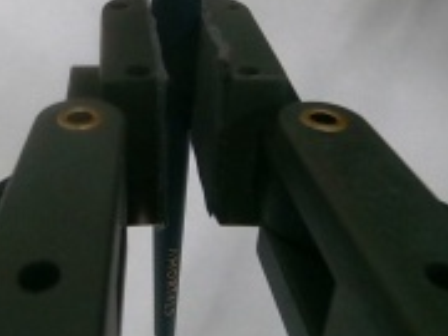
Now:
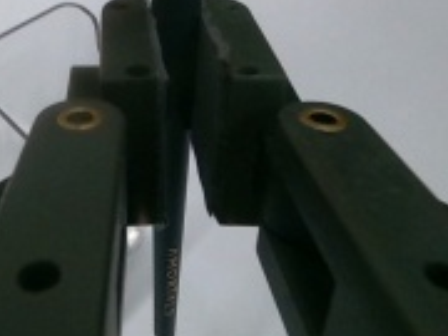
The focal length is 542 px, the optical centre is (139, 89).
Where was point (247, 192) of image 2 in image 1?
on the gripper
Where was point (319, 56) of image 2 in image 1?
out of view
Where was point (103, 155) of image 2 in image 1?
on the gripper
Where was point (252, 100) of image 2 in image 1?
on the gripper
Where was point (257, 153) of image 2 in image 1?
on the gripper
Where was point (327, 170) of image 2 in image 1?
on the gripper
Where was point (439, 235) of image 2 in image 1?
on the gripper
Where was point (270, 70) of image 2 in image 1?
on the gripper
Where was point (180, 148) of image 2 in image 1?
on the gripper
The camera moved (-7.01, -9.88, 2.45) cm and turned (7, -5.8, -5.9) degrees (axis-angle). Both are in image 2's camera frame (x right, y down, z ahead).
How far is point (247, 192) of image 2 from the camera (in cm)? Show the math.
In image 1: it moves with the camera, so can't triangulate
Depth by eye ≈ 9.1 cm
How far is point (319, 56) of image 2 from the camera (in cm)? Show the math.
In image 1: out of view, so can't triangulate
Depth by eye ≈ 35.3 cm
